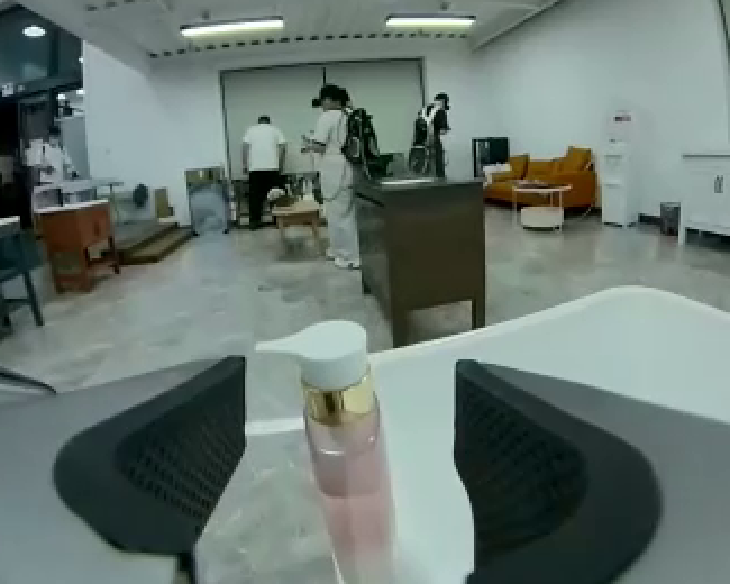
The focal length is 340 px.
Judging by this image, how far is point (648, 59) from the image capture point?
2225mm

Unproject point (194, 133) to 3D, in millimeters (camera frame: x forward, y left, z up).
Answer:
(4269, 2547, 2241)

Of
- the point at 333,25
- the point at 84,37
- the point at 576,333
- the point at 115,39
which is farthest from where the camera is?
the point at 333,25

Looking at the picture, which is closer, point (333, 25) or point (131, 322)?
point (131, 322)

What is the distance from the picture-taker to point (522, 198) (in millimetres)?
3706

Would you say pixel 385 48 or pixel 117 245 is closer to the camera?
pixel 117 245

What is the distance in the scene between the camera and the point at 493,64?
4352mm

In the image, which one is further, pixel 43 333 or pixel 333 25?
pixel 333 25

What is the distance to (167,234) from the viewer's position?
4.030 m

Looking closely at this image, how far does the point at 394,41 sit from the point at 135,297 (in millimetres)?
4899

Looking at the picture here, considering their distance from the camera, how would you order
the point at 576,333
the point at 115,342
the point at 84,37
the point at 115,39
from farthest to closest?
the point at 115,39 > the point at 84,37 > the point at 115,342 > the point at 576,333

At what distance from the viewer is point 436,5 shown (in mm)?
3191

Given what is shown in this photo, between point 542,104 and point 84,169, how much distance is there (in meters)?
6.888

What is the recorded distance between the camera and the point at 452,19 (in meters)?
3.042

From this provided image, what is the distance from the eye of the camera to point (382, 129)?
15.843ft

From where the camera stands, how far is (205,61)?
3.907 m

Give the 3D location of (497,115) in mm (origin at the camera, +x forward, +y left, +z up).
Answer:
(4686, -2153, 2686)

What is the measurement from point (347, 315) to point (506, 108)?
4386mm

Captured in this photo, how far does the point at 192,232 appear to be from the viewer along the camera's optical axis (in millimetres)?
4351

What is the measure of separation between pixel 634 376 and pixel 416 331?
1.161 meters

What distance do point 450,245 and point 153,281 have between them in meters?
2.487

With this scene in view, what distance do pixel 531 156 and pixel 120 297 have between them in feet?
16.768

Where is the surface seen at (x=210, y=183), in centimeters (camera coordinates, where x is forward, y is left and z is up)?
(418.0, 212.6, 141.5)
